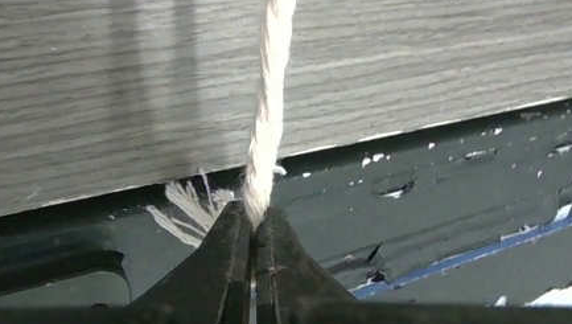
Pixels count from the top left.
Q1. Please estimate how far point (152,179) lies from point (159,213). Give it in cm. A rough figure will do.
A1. ~1 centimeter.

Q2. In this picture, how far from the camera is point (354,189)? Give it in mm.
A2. ~202 millimeters.

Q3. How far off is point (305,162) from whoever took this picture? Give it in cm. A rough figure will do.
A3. ~19 centimeters.

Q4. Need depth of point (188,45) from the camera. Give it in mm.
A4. ~149 millimeters.

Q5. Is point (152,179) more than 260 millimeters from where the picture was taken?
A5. No.

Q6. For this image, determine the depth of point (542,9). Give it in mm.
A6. ~206 millimeters.

